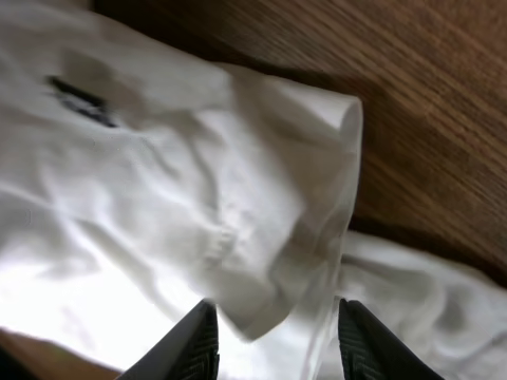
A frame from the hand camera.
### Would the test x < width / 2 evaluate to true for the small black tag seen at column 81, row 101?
Yes.

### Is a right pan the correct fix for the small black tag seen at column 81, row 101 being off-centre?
No.

